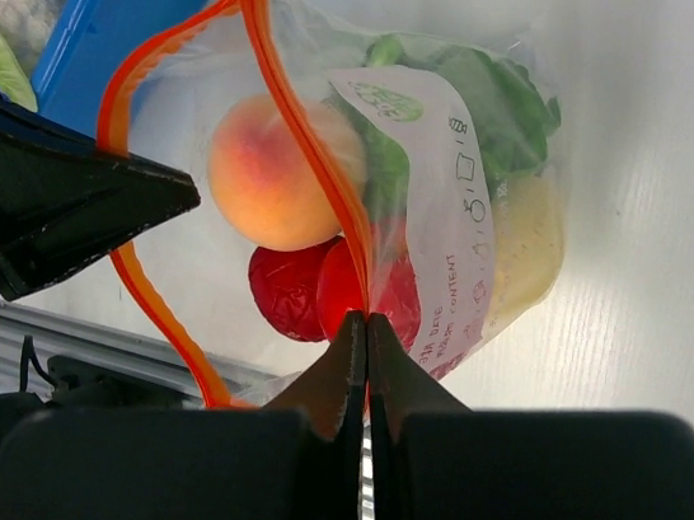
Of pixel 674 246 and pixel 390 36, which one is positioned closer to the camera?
pixel 674 246

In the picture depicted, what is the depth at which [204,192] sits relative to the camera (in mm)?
460

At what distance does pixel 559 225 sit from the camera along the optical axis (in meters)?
0.33

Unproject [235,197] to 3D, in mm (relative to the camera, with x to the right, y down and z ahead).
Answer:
(-48, -27, 220)

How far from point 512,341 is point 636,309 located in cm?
8.6

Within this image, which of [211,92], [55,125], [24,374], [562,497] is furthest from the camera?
[24,374]

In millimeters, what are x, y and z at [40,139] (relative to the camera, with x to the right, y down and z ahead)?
(-115, -45, 190)

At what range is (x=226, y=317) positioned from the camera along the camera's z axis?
47.8 cm

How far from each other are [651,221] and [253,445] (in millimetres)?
339

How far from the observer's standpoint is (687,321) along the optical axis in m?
0.31

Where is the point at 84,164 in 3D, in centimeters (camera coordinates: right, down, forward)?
(-10.4, -3.8, 20.2)

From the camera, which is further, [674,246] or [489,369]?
[489,369]

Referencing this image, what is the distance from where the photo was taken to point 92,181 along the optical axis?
207mm

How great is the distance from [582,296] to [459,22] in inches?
8.07

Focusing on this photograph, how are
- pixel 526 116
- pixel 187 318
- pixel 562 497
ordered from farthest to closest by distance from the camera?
pixel 187 318 → pixel 526 116 → pixel 562 497

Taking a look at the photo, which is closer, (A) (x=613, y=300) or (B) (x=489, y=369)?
(A) (x=613, y=300)

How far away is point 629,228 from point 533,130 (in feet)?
0.31

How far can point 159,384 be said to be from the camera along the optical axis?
0.54 meters

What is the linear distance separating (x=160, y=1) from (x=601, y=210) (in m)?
0.35

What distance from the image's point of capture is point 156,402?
1.769 ft

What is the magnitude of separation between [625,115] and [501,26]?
99 mm

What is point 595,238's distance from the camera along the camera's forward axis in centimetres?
32.2

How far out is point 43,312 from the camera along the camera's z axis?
0.61 metres
